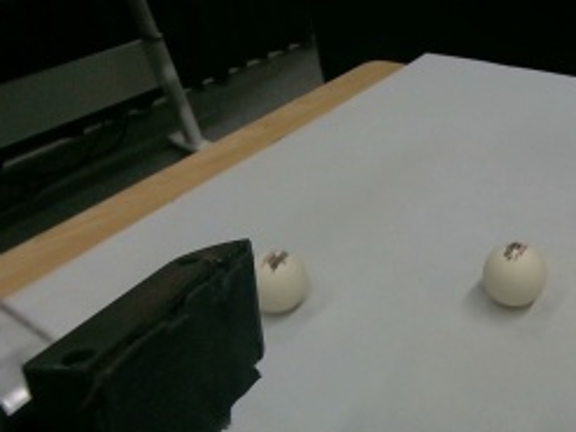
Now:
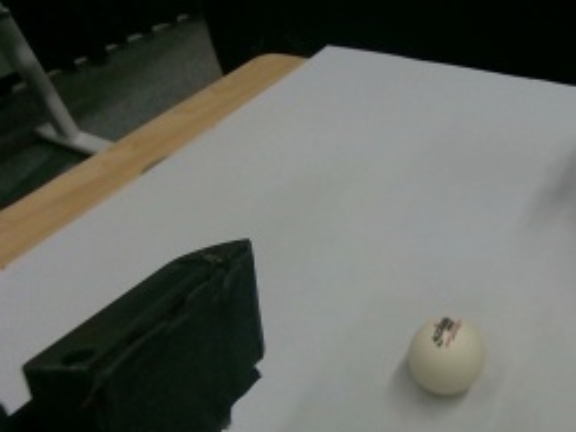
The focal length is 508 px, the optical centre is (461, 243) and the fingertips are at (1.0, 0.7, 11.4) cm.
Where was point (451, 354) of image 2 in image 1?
[518, 267]
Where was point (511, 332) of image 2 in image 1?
[571, 270]
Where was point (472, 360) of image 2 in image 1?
[535, 276]
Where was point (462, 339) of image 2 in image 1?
[528, 258]
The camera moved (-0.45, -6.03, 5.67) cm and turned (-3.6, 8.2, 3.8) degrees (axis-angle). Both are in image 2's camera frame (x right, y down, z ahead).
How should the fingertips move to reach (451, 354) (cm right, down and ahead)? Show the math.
Match in image 1: (518, 267)
Lens distortion: small
Corrected for the turn = (518, 267) rotated by (3.6, -8.2, -3.8) degrees = (445, 234)
Shift in y = 234 − 354 = -120 px
Pixels from centre = 234 − 243 = -9 px
Depth = (focal length × move down − pixels from centre × move ahead) ÷ shift = (508 × (-6.03) − (-9) × 5.67) ÷ (-120) = (-3063.24 − (-51.03)) ÷ (-120) = -3012.21 ÷ (-120) = 25.1 cm
Right of the camera = (x − centre x) × depth ÷ focal length = (451 − 461) × 25.1 ÷ 508 = -0.5 cm
Down from the camera = (y − centre y) × depth ÷ focal length = (354 − 243) × 25.1 ÷ 508 = 5.5 cm
Offset = (right, down, depth) − fingertips = (-0.5, 5.5, 25.1) − (1.0, 0.7, 11.4) = (-1.5, 4.8, 13.7) cm
Between the fingers? no
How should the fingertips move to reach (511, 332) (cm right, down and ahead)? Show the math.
Match in image 1: (571, 270)
Lens distortion: small
Corrected for the turn = (571, 270) rotated by (3.6, -8.2, -3.8) degrees = (497, 233)
Shift in y = 233 − 332 = -99 px
Pixels from centre = 233 − 243 = -10 px
Depth = (focal length × move down − pixels from centre × move ahead) ÷ shift = (508 × (-6.03) − (-10) × 5.67) ÷ (-99) = (-3063.24 − (-56.7)) ÷ (-99) = -3006.54 ÷ (-99) = 30.4 cm
Right of the camera = (x − centre x) × depth ÷ focal length = (511 − 461) × 30.4 ÷ 508 = 3.0 cm
Down from the camera = (y − centre y) × depth ÷ focal length = (332 − 243) × 30.4 ÷ 508 = 5.3 cm
Offset = (right, down, depth) − fingertips = (3.0, 5.3, 30.4) − (1.0, 0.7, 11.4) = (2.0, 4.6, 19.0) cm
Between the fingers? no
